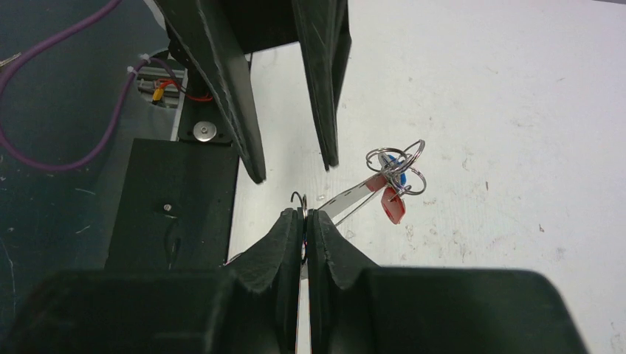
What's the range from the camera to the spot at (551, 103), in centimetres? 51.6 centimetres
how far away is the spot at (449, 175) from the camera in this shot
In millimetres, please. 450 millimetres
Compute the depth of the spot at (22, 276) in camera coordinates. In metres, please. 0.346 metres
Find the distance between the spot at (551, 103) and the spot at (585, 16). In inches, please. 9.2 inches
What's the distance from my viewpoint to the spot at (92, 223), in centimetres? 37.1 centimetres
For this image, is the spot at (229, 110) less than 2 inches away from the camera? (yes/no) no
